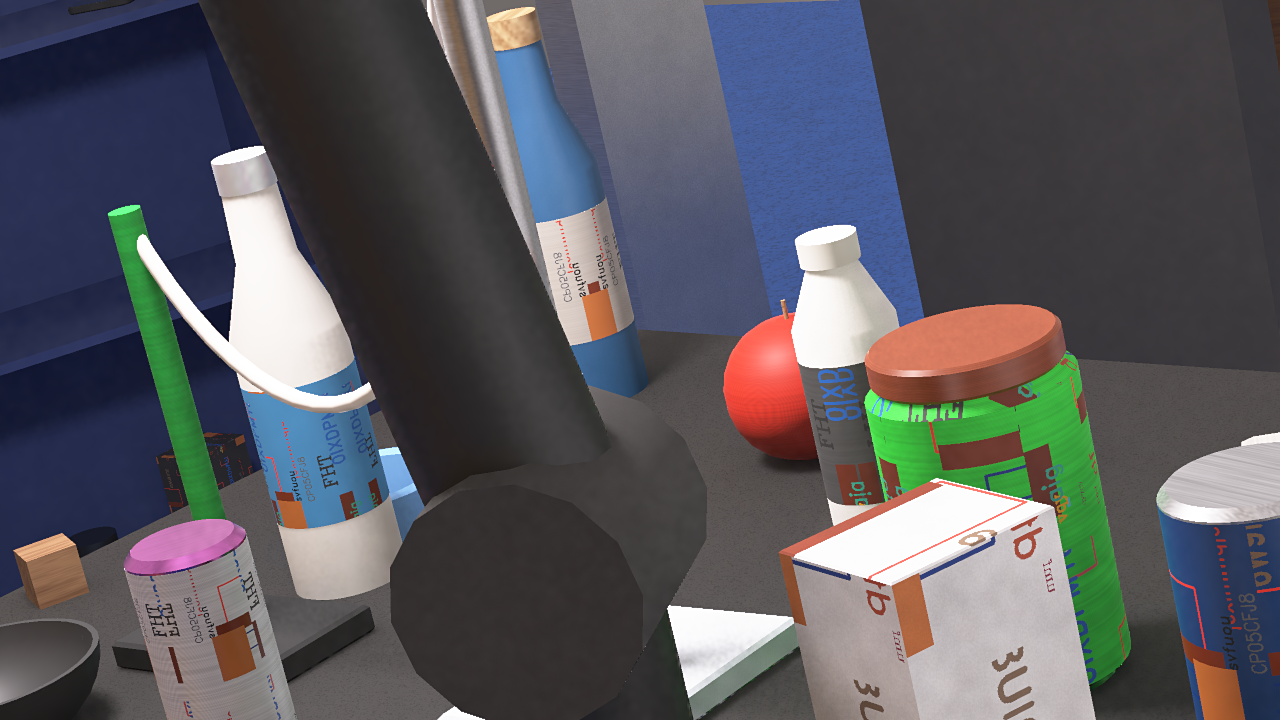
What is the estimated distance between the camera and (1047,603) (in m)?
1.152

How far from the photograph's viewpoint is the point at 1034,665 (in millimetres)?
1153

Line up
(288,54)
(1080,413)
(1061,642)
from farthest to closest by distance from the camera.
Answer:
(1080,413)
(1061,642)
(288,54)

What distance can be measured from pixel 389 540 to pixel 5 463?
2.009 meters

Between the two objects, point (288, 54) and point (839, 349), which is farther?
point (839, 349)

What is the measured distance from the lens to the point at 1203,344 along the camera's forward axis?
3.062m

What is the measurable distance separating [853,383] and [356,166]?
1.575ft

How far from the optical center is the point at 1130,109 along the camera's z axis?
118.93 inches

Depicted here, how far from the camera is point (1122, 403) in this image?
164.9 centimetres

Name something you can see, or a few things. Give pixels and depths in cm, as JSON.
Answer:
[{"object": "block", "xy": [51, 571], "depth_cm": 171.8}]

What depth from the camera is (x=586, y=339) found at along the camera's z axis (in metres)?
1.833

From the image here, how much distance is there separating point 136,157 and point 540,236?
182.0 centimetres

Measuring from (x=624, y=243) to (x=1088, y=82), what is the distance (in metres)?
1.198

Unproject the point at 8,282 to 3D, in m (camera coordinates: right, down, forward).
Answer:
(-0.701, -0.086, 3.525)

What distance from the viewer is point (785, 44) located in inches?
284.16

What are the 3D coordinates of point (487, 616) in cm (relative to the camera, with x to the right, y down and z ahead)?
(-5.4, 9.1, 112.5)

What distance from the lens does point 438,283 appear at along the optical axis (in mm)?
1107

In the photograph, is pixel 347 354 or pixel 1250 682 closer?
pixel 1250 682
